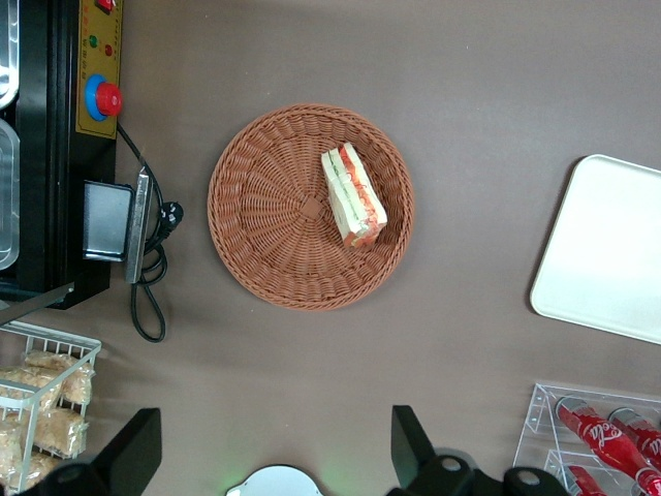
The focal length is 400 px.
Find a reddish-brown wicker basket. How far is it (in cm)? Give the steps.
Location: (272, 224)
Edge pixels: (208, 207), (413, 207)
Apparent size = 413 − 208 = 205 px
Real size ≈ 28.9 cm
Depth = focal length × real size / apparent size = 400 × 28.9 / 205 = 56.4 cm
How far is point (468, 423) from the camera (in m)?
0.68
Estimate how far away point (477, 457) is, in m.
0.69
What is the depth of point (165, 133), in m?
0.59
